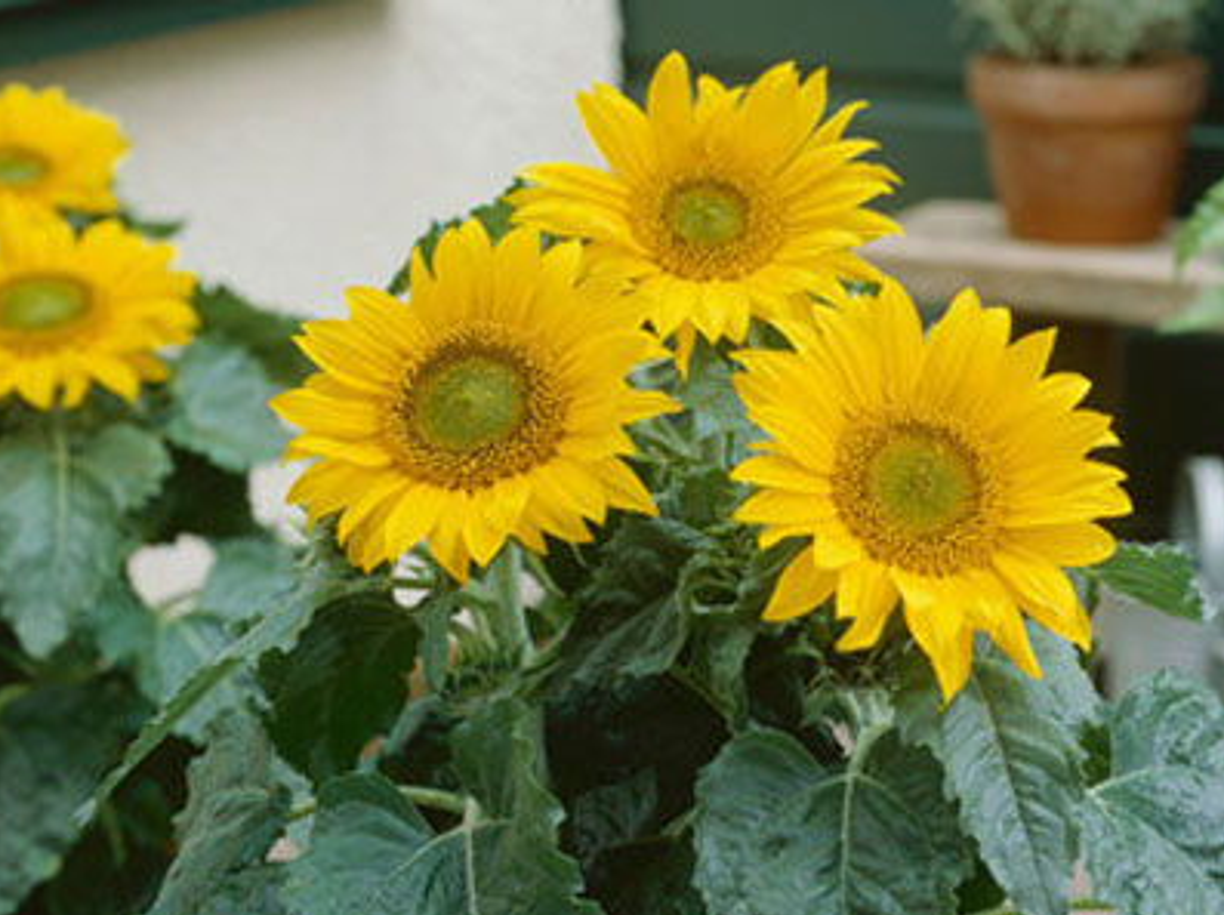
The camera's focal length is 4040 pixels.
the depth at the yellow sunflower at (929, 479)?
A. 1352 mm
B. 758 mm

A.

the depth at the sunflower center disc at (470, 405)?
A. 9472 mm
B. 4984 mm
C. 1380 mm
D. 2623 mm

C.

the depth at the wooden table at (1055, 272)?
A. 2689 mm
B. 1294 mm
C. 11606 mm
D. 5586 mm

A.

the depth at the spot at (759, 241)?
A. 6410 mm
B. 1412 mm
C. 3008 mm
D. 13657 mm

B.

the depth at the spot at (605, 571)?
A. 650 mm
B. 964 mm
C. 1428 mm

C.

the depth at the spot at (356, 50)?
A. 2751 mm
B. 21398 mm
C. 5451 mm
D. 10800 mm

A.

